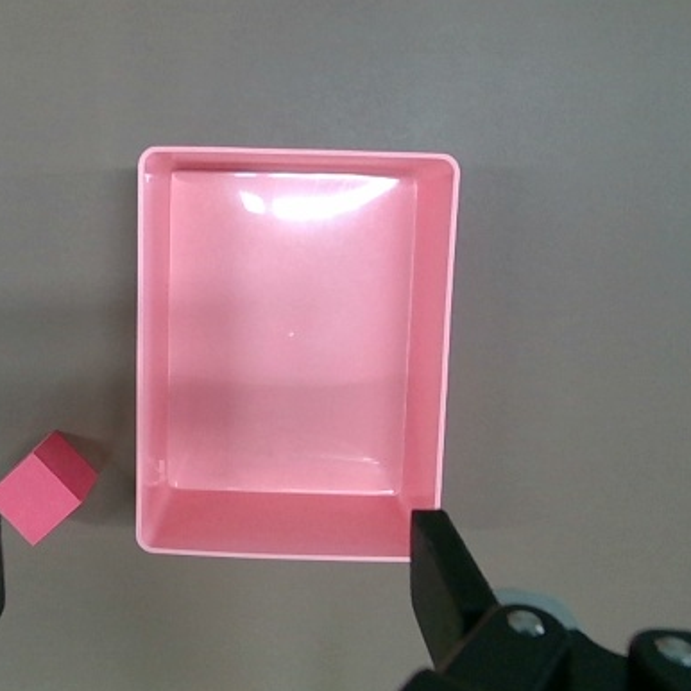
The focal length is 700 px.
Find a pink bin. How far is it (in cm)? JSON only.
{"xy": [294, 267], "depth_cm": 62.3}
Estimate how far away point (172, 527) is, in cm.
58.3
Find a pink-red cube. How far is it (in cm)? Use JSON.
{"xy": [47, 484], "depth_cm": 58.9}
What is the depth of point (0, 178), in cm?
62.1
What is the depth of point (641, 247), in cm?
61.3
